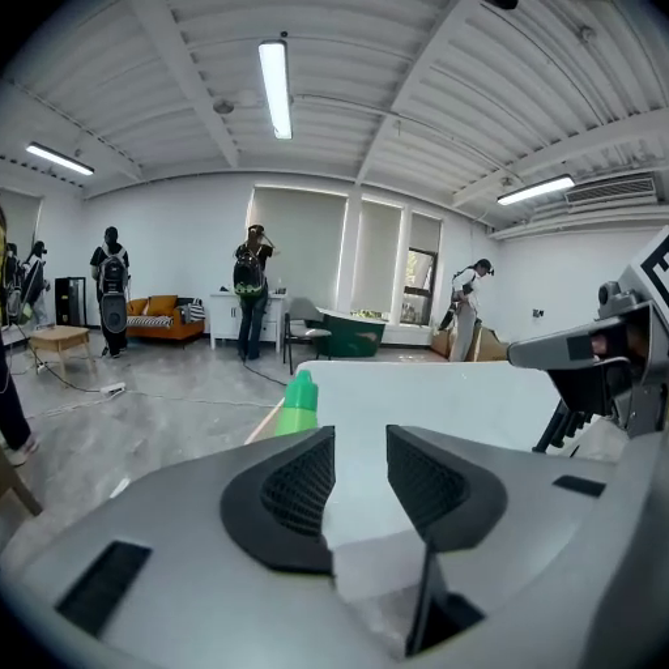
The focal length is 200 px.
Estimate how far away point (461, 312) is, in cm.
229.4
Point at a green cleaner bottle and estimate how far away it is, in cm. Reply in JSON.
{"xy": [299, 408], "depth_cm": 15.1}
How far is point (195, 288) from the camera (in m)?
2.469
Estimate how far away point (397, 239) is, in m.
3.154
